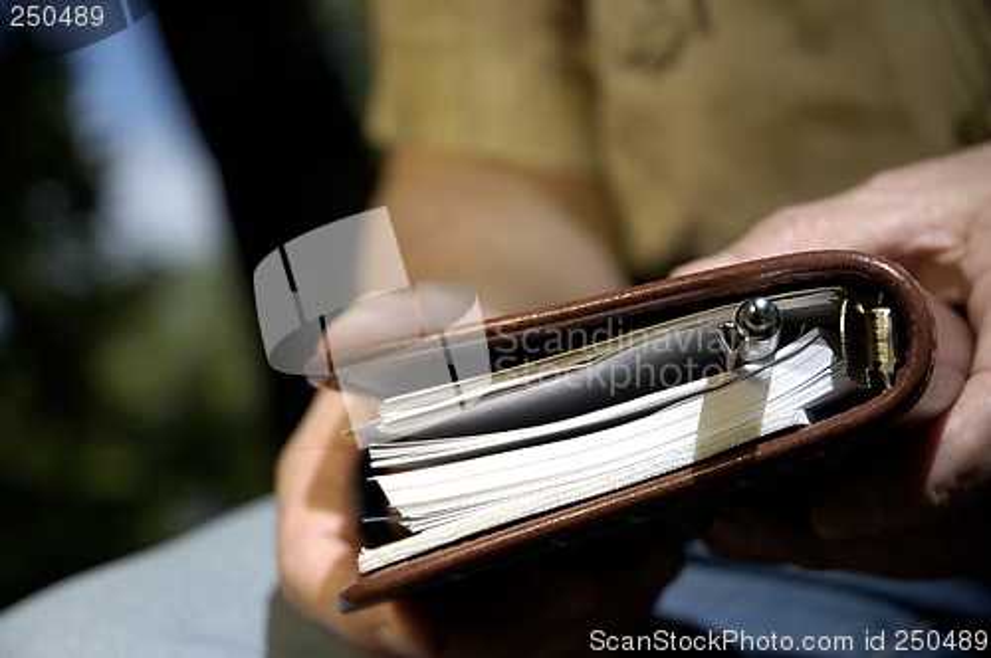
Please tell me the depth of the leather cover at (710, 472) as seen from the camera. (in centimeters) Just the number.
33
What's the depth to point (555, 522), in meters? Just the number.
0.33
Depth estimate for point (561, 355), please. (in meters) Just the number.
0.35
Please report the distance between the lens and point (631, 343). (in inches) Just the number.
14
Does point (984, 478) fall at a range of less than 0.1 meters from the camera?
nope
